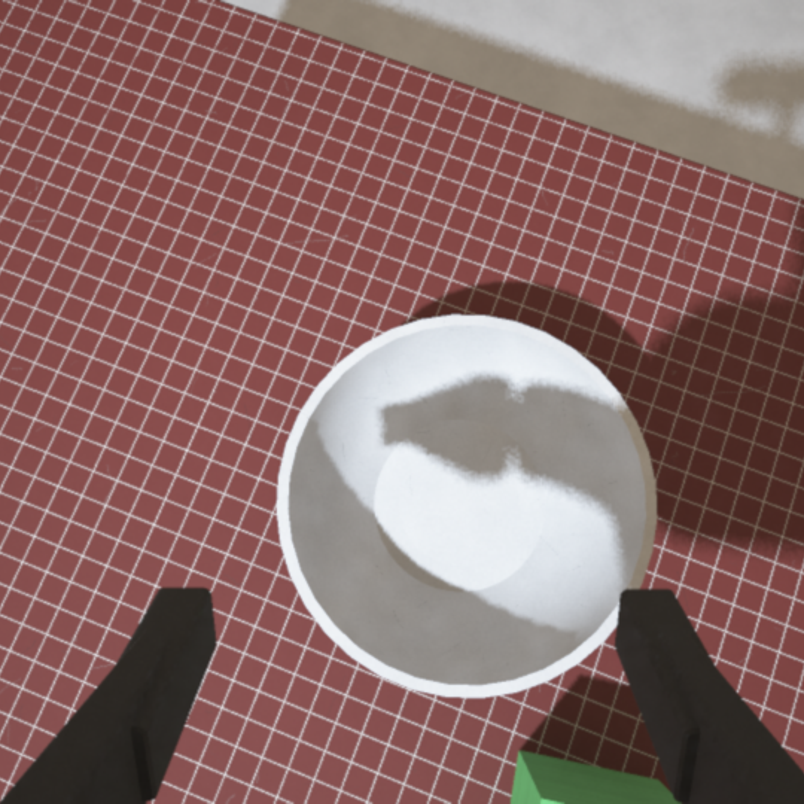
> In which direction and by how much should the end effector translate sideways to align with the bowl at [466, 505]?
right 1.6 centimeters
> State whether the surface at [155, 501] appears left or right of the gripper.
left
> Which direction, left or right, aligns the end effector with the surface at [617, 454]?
right
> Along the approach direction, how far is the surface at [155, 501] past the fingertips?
9.9 centimeters
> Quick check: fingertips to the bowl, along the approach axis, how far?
9.4 centimeters
